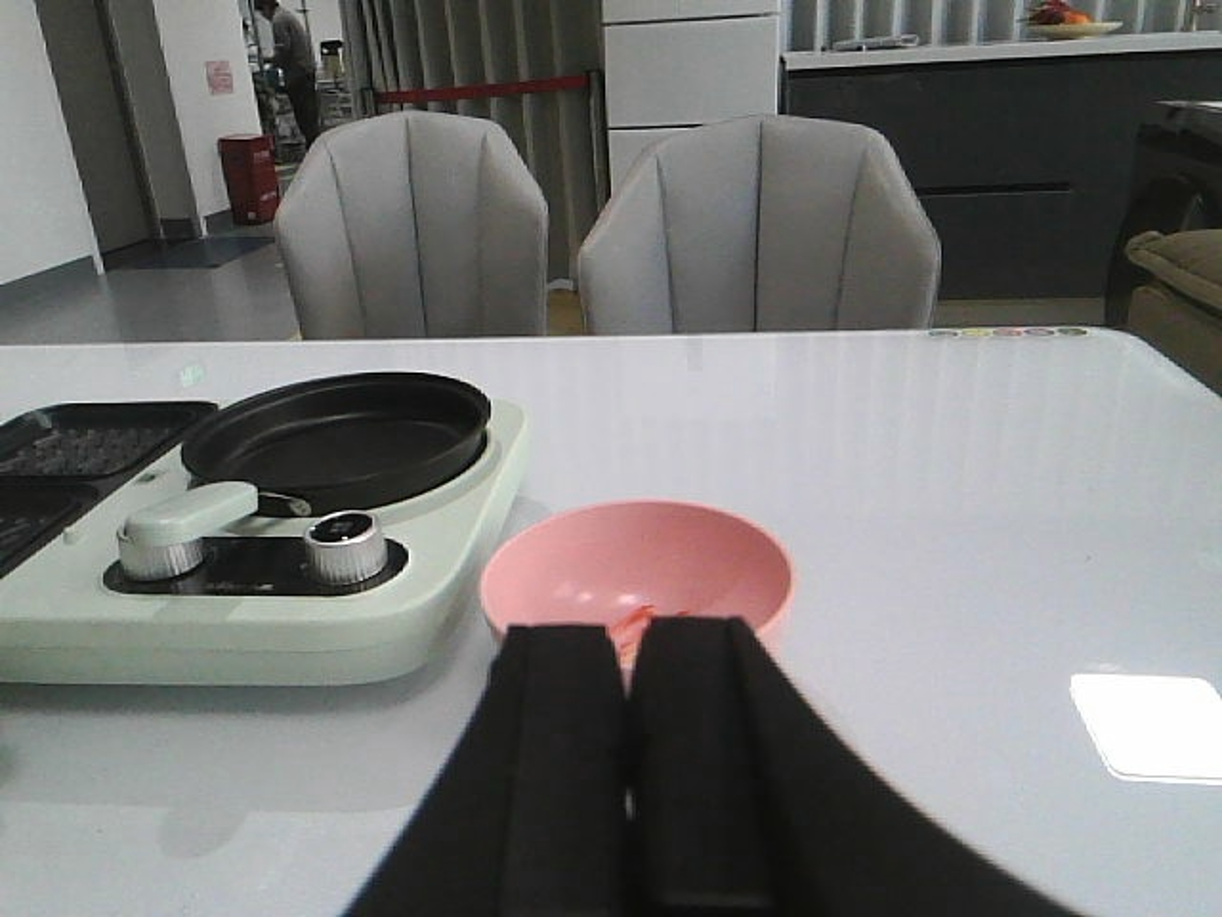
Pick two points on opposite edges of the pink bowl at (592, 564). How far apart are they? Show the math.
Real span ≈ 12.9 cm
Opposite edges: (488, 565), (791, 576)
Apparent span = √((791 − 488)² + (576 − 565)²) = 303 px
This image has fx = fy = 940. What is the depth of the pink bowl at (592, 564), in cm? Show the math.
Distance = focal length × real span ÷ apparent span = 940 × 12.9 ÷ 303 = 40.0 cm
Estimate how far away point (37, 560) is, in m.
0.435
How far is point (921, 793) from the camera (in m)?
0.356
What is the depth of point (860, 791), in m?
0.078
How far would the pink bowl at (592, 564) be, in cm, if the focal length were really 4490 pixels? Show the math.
Distance = focal length × real span ÷ apparent span = 4490 × 12.9 ÷ 303 = 191.2 cm
